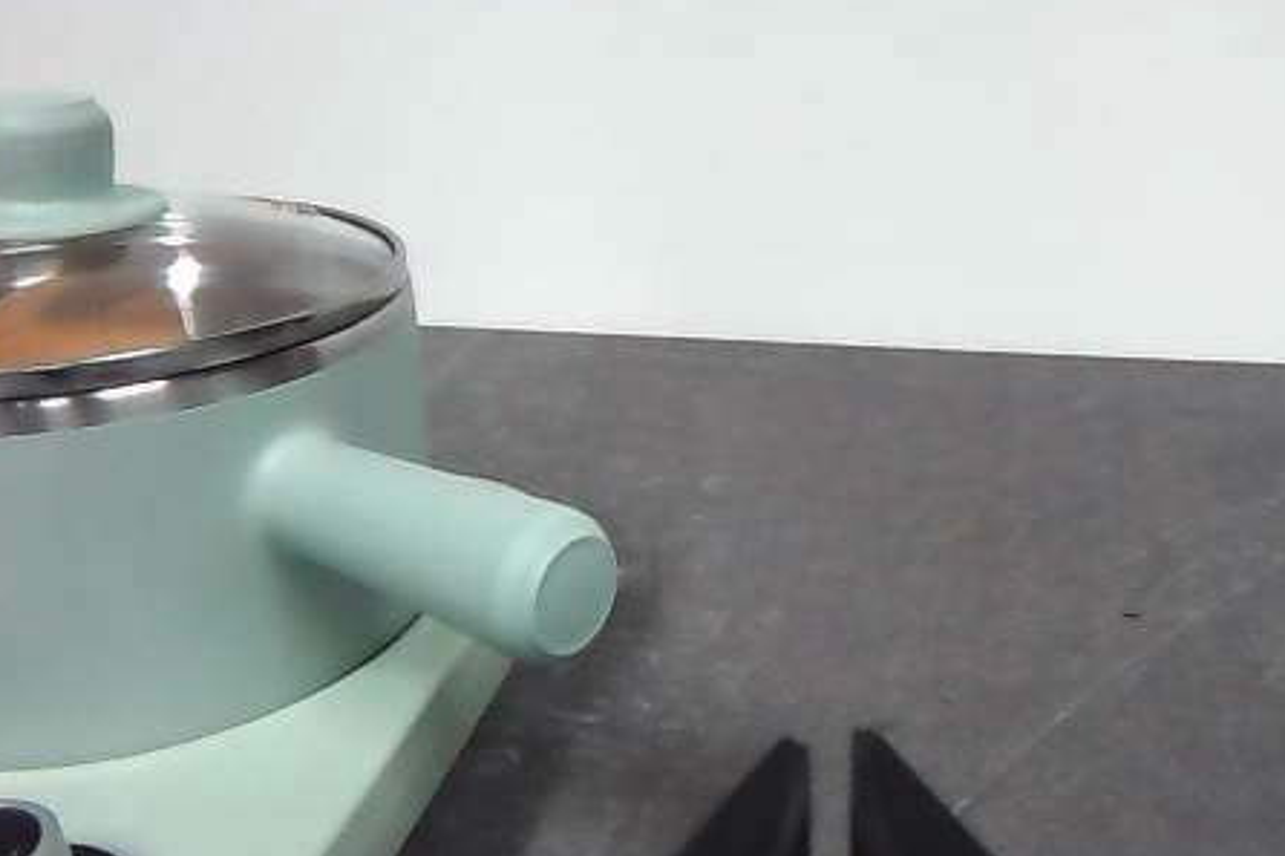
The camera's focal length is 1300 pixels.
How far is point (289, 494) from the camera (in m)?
0.28
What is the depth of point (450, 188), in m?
0.72
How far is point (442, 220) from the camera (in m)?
0.73
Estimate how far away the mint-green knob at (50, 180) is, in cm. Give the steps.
Actual size ~ 3.5 cm
Endpoints: (50, 93), (50, 240)
Size in the image = 240 - 93 = 147 px
Depth = focal length * actual size / size in the image = 1300 * 3.5 / 147 = 31.0 cm
